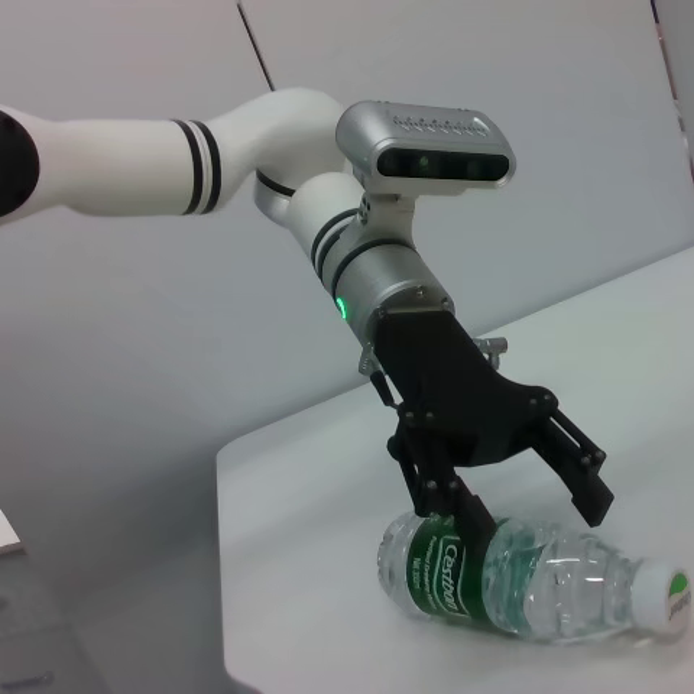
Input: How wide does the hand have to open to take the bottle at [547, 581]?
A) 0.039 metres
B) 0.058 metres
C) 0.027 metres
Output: B
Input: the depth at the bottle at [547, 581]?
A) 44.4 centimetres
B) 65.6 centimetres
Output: A
